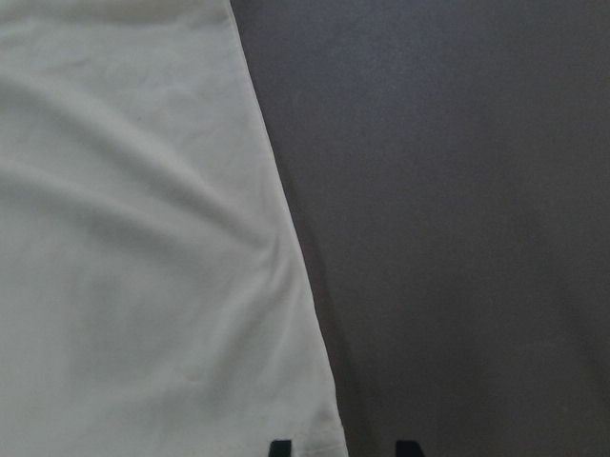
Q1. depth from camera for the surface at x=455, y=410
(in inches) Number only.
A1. 6.5

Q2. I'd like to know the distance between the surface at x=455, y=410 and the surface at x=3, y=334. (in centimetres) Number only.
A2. 18.2

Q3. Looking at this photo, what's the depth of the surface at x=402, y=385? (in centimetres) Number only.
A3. 16.9

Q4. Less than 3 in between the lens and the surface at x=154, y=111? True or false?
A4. false

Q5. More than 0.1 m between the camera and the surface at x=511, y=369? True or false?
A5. true

